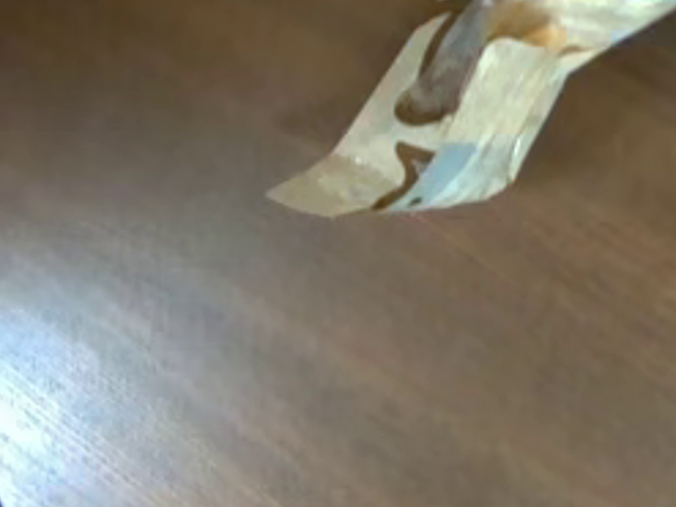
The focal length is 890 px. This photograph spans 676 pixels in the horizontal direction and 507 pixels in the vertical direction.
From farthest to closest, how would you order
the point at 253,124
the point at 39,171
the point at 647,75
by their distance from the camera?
1. the point at 39,171
2. the point at 253,124
3. the point at 647,75

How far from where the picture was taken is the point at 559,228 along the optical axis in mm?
399

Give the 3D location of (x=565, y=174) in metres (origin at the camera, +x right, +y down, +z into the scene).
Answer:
(0.104, -0.036, 0.398)

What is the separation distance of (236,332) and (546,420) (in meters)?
0.153

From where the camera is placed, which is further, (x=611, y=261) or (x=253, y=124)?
(x=253, y=124)

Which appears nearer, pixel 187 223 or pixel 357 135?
pixel 357 135

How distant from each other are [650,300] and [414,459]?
0.131 meters

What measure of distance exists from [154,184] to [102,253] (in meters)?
0.042

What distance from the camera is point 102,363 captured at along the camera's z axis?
18.42 inches

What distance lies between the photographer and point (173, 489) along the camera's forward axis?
455 millimetres

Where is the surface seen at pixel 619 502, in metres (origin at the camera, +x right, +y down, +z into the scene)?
(0.126, 0.112, 0.389)

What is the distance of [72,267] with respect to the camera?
18.67 inches

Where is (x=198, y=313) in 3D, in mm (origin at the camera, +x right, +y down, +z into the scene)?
(-64, 28, 453)

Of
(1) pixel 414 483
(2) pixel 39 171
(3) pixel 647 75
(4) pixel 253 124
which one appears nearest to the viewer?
(3) pixel 647 75

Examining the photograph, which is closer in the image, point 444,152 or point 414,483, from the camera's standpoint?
point 444,152

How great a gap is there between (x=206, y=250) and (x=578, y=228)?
18.0 centimetres

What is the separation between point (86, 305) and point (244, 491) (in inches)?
4.73

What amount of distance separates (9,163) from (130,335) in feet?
0.357

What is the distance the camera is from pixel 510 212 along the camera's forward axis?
0.406 m

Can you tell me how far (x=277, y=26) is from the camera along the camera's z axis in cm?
44.3

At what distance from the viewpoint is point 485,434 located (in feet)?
1.341

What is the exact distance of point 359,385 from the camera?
16.83 inches

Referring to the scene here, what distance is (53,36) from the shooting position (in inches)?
18.91
